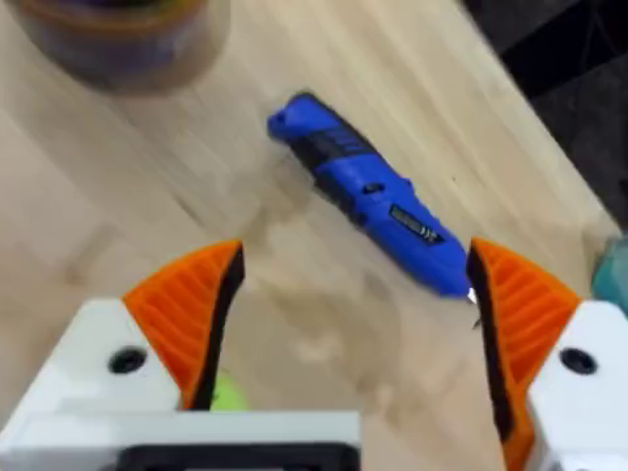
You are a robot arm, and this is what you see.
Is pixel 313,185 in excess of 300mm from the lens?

yes

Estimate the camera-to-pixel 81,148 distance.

around 334mm

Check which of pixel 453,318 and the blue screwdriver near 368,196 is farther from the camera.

pixel 453,318

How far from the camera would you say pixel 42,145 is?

around 327mm

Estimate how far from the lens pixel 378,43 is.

around 407mm

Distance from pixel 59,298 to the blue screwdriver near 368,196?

around 218mm

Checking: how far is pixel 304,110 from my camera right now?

around 345mm

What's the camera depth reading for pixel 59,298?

around 325mm

